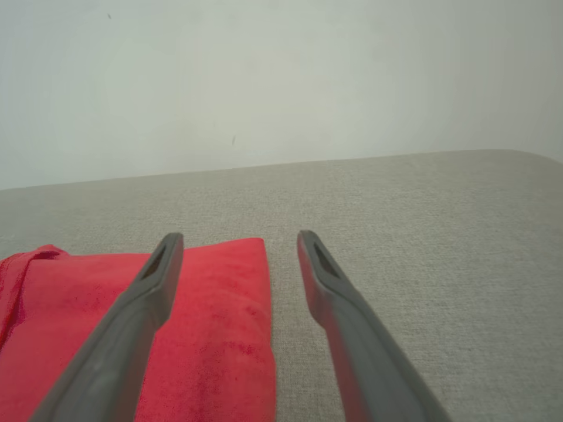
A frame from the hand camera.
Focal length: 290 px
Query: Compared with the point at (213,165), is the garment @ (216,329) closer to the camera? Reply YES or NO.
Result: YES
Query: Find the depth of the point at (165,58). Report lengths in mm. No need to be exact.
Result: The depth is 523 mm.
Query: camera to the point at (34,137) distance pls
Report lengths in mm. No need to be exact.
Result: It's about 595 mm away.
